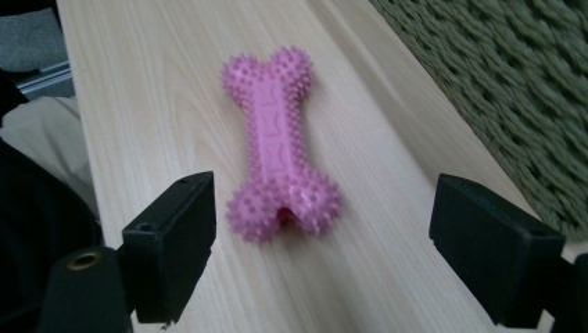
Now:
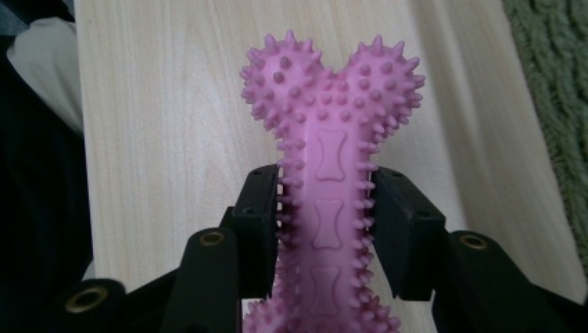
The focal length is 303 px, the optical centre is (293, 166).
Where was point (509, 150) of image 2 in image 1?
[407, 84]
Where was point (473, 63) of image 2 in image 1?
[368, 41]
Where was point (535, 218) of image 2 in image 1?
[437, 120]
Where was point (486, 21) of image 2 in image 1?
[368, 18]
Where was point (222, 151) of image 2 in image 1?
[204, 129]
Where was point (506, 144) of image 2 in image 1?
[404, 82]
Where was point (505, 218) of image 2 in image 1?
[418, 125]
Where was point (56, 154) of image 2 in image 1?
[46, 198]
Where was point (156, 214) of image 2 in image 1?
[155, 185]
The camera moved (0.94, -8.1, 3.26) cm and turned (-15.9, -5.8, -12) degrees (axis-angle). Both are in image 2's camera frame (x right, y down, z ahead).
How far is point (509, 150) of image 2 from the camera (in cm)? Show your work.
Same point in image 1: (407, 84)
Lens distortion: small
Corrected for the turn = (407, 84) rotated by (15.9, 5.8, 12) degrees = (487, 12)
Parallax in y = 12 - 150 = -138 px
Pixels from centre = 12 - 166 = -154 px
Depth = (focal length · move down - pixels from centre · move ahead) / parallax = (303 · (-8.1) - (-154) · 3.26) / (-138) = (-2454.3 - (-502.04)) / (-138) = -1952.26 / (-138) = 14.1 cm
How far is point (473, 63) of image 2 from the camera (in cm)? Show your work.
Same point in image 1: (368, 41)
Lens distortion: small
Corrected for the turn = (368, 41) rotated by (15.9, 5.8, 12) degrees = (458, -53)
Parallax in y = -53 - 63 = -116 px
Pixels from centre = -53 - 166 = -219 px
Depth = (focal length · move down - pixels from centre · move ahead) / parallax = (303 · (-8.1) - (-219) · 3.26) / (-116) = (-2454.3 - (-713.94)) / (-116) = -1740.36 / (-116) = 15.0 cm
